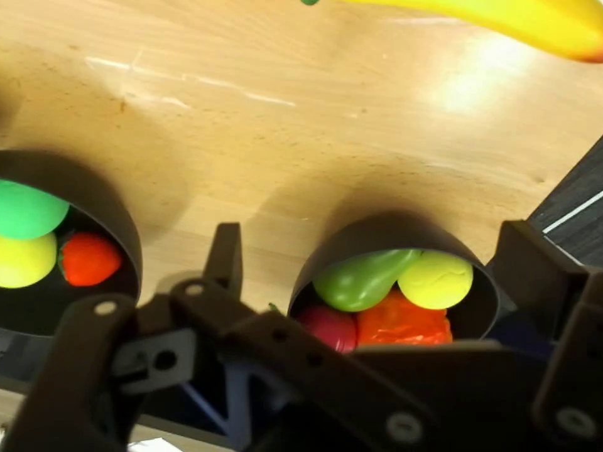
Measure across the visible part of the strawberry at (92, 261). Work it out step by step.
Real size ≈ 4.4 cm
Edge pixels: (92, 233), (92, 286)
Size in pixels = 286 - 233 = 53 px
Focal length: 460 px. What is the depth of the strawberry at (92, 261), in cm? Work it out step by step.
Distance from the camera = focal length · real size / size in pixels = 460 · 4.4 / 53 = 38.2 cm
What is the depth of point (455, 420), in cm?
7.7
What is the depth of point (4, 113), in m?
0.32
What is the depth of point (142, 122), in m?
0.32
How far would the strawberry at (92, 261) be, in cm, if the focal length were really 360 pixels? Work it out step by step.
Distance from the camera = focal length · real size / size in pixels = 360 · 4.4 / 53 = 29.9 cm
